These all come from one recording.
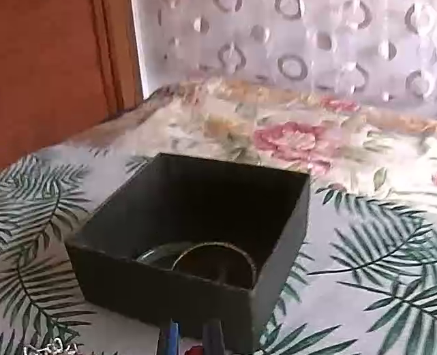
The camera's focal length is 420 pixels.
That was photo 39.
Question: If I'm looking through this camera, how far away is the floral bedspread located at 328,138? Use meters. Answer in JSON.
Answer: {"result_m": 1.17}

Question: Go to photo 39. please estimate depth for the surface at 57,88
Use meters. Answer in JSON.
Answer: {"result_m": 1.19}

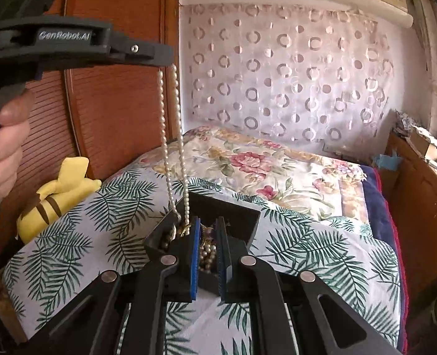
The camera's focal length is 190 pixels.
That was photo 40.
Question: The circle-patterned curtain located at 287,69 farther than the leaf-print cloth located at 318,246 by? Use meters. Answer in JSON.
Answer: {"result_m": 1.31}

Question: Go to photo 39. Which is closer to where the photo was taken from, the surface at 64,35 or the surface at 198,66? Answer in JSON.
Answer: {"result": "surface at 64,35"}

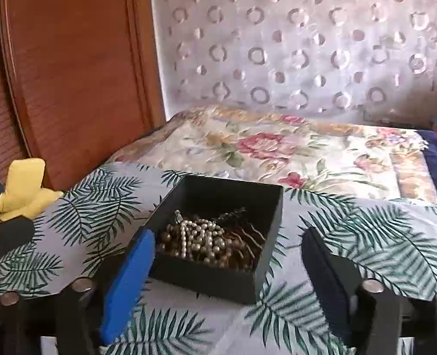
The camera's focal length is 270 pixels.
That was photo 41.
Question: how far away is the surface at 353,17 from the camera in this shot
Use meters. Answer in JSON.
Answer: {"result_m": 1.47}

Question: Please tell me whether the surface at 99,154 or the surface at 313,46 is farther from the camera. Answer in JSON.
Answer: {"result": "surface at 313,46"}

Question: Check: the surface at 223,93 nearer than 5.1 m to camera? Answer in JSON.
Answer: {"result": true}

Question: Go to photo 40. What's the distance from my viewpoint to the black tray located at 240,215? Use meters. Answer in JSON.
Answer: {"result_m": 0.29}

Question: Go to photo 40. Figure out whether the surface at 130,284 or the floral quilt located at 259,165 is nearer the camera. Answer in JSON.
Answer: {"result": "surface at 130,284"}

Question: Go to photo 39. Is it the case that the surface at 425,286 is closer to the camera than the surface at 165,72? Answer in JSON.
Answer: {"result": true}

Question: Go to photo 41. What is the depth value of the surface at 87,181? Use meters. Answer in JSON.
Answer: {"result_m": 0.47}

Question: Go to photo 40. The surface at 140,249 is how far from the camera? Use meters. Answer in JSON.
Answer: {"result_m": 0.28}

